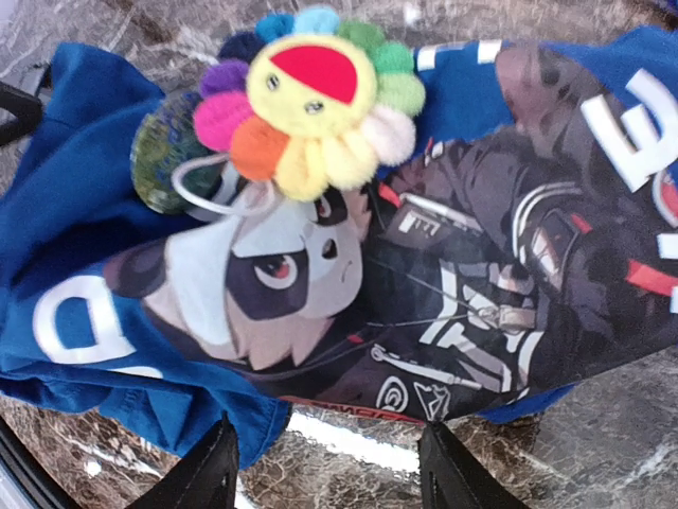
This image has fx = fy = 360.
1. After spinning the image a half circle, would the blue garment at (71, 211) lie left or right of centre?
Right.
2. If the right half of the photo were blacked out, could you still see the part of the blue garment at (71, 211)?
Yes.
